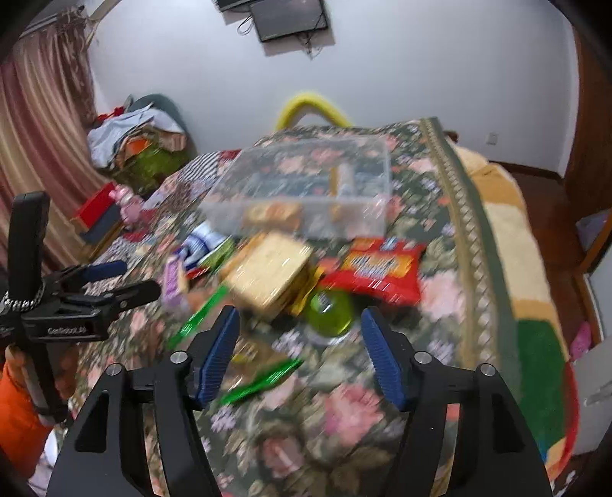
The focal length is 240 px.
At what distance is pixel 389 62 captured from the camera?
91.6 centimetres

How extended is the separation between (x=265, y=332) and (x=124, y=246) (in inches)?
33.24

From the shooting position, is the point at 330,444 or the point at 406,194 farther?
the point at 406,194

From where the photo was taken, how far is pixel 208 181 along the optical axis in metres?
0.919

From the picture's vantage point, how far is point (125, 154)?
1.088m

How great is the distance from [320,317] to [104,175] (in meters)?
1.863

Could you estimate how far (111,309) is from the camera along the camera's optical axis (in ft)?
0.399

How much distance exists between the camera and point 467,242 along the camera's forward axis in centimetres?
22.7

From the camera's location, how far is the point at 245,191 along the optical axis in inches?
15.68

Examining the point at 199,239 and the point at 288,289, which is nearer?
the point at 288,289

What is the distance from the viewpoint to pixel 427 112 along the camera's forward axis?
1.093 m

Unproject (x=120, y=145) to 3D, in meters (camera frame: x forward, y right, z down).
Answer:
(1.036, -1.101, -0.673)

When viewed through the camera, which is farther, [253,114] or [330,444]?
[253,114]

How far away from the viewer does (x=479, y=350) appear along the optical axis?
0.505 ft

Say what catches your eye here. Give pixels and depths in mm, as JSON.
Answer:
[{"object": "cracker pack", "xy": [268, 275], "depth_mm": 206}]

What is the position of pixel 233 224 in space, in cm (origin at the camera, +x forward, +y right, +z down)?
(32.4, -9.2, -4.3)

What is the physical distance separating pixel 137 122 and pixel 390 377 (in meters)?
1.776

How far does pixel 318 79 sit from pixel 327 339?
1.408m
